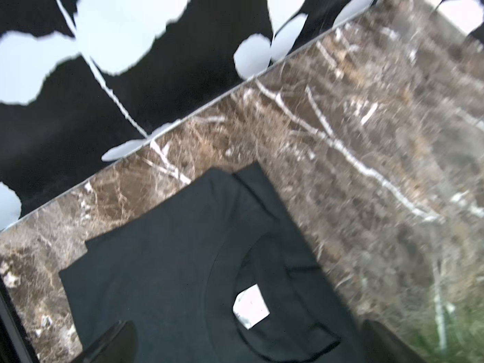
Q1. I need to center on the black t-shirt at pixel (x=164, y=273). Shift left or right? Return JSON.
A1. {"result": "left"}

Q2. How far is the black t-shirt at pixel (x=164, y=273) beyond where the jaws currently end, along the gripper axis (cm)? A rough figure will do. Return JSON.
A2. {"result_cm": 11}

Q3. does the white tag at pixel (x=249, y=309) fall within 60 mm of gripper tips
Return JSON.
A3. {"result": false}

